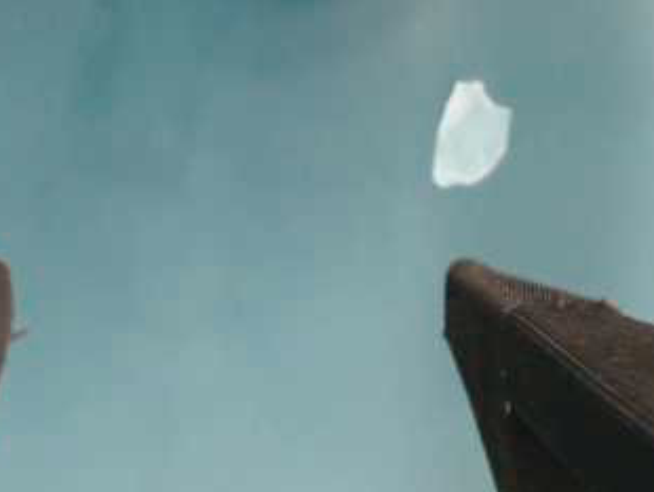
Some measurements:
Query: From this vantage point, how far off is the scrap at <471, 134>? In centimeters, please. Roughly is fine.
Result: 23
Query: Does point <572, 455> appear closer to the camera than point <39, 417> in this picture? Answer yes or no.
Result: yes
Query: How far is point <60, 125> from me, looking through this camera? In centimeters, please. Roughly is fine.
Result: 23
